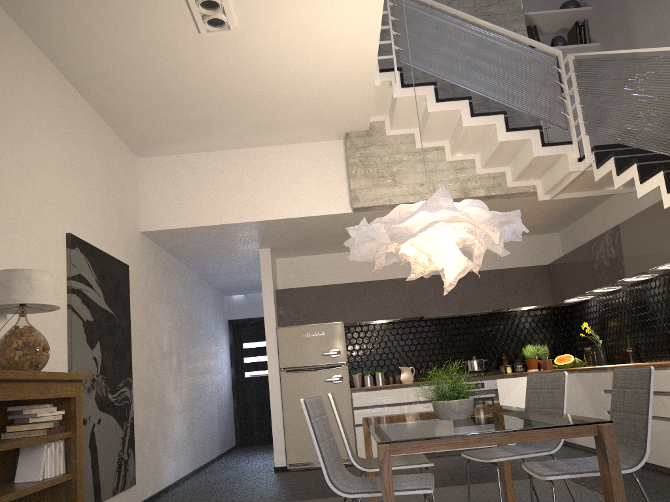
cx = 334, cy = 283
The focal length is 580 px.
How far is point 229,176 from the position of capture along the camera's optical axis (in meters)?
6.19

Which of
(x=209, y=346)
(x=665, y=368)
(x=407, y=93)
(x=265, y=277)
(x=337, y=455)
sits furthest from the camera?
(x=209, y=346)

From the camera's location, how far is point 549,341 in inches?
304

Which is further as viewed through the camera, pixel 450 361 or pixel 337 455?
pixel 450 361

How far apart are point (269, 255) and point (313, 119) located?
83.8 inches

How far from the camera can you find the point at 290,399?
22.8 ft

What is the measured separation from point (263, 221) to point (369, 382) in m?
2.64

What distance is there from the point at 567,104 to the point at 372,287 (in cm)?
329

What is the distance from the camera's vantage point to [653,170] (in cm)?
416

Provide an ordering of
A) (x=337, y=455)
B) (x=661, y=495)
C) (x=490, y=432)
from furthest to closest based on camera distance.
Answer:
(x=661, y=495), (x=337, y=455), (x=490, y=432)

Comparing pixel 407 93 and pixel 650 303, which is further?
pixel 650 303

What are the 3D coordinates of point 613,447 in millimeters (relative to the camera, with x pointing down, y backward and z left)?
(689, -2423, -1164)

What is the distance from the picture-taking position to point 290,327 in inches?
279

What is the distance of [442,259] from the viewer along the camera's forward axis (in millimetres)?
3247

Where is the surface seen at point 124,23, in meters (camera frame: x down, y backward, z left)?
(-1.79, -4.00, 1.45)

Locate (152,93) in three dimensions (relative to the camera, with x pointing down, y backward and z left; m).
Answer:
(-1.62, -4.95, 1.56)

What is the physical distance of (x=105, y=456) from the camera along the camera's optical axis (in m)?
4.61

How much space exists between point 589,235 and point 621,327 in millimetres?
1248

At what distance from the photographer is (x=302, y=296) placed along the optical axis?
24.6 ft

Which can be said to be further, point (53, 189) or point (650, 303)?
point (650, 303)

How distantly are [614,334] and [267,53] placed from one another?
4894mm

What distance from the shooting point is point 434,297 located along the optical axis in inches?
295

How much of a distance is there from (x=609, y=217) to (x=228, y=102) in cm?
435
